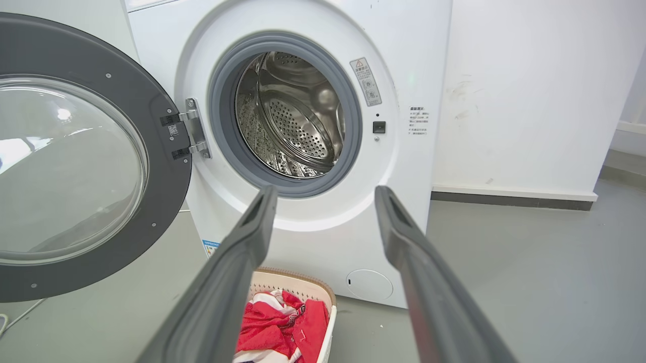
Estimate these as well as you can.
<question>Which has the larger depth value, the surface at x=477, y=71 or the surface at x=224, y=144?</question>
<answer>The surface at x=477, y=71.</answer>
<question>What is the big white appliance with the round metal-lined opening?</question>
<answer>A front-loading washing machine.</answer>
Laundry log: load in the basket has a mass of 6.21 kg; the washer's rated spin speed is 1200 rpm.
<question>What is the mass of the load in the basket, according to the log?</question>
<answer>The log gives the mass of the load in the basket as 6.21 kg.</answer>
<question>Looking at this photo, would you say the surface at x=49, y=291 is nearer to the camera than the dark skirting strip at x=509, y=201? Answer yes or no.</question>
<answer>Yes.</answer>
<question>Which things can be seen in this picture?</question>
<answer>There is a washing machine with its door open, a basket holding red and white cloth, two grey gripper fingers, a white wall and a grey floor.</answer>
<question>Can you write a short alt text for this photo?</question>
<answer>A robot gripper faces an open front-loading washing machine with a basket of red and white laundry below it.</answer>
<question>The surface at x=544, y=243 or the surface at x=169, y=214, which one's closer?</question>
<answer>The surface at x=169, y=214.</answer>
<question>Between the surface at x=389, y=85 and the surface at x=392, y=229, which is nearer the lens?</question>
<answer>The surface at x=392, y=229.</answer>
